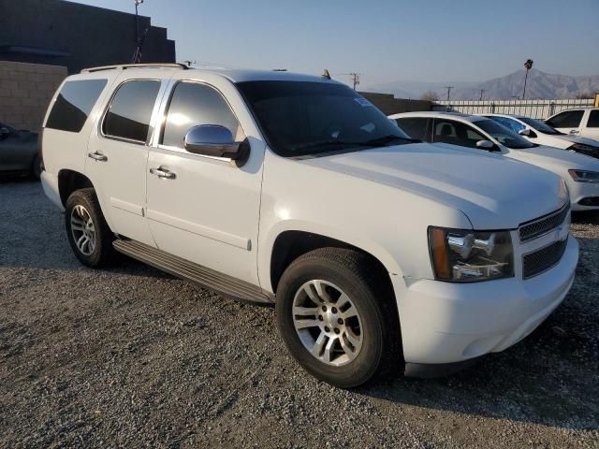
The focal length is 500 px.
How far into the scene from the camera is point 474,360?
2664mm

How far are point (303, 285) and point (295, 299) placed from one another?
5.2 inches

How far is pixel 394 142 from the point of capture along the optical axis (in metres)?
3.95

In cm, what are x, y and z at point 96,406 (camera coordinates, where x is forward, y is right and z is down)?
(284, -115, 103)

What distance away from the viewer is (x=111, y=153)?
4.38 meters

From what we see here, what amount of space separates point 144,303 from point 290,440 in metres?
2.15

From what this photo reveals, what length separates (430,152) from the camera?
11.8 ft

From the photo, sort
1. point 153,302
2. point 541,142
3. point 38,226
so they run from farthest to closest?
point 541,142, point 38,226, point 153,302

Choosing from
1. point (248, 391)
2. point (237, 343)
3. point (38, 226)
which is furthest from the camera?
point (38, 226)

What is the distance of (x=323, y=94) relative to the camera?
4105mm

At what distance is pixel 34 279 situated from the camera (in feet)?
16.0

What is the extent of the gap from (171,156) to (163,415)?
1887 millimetres

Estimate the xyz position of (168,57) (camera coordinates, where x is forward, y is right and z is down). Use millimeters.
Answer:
(33094, -8650, -11068)

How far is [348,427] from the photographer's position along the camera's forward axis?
268cm

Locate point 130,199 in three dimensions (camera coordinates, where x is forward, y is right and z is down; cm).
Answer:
(423, -143, -21)

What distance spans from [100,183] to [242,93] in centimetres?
183

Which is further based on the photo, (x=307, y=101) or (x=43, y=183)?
(x=43, y=183)

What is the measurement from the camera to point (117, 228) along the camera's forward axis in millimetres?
4578

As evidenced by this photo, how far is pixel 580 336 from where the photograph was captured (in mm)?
3617

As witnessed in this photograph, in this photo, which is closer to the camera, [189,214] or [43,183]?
[189,214]

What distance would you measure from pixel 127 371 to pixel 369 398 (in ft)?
5.03

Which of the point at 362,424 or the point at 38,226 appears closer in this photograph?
the point at 362,424

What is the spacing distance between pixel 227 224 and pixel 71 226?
2600 millimetres
